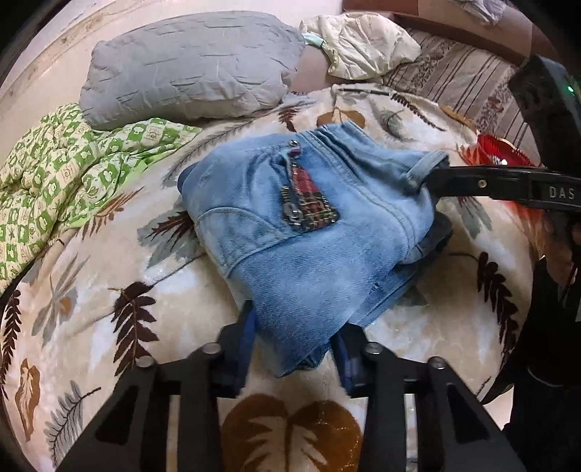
the surface at <398, 95> z distance from camera - 48.1 cm
line length the surface at <374, 226> to the surface at <402, 136> - 28.7 cm
the surface at <224, 256>/the surface at <402, 136> farther from lens - The surface at <402, 136>
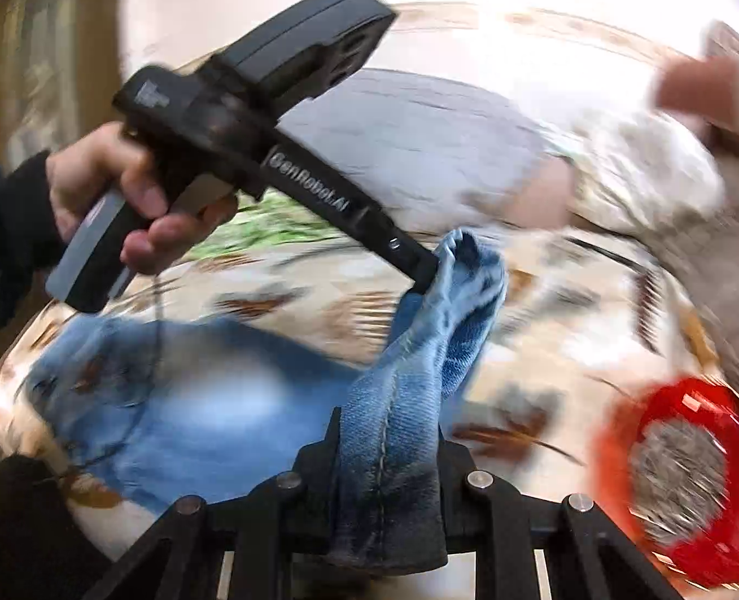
the surface at <198, 92> z distance from camera - 8.9 cm
line length the surface at <142, 225> to the surface at <478, 405> - 26.8 cm
the surface at <478, 405>/the surface at <583, 191> farther from lens - The surface at <583, 191>
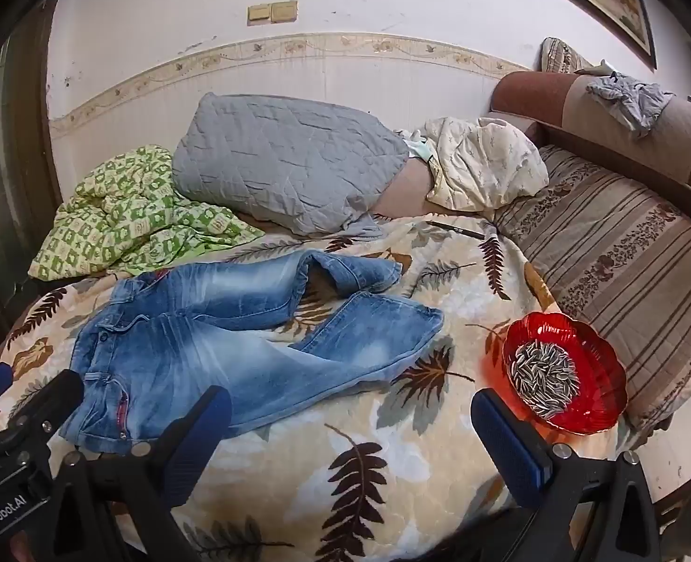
the surface at <593, 313> z distance from camera - 34.2 cm
line length the surface at <454, 254> to the surface at <247, 410> - 49.1 cm
the surface at <125, 176>/the surface at <247, 410> farther from lens - The surface at <125, 176>
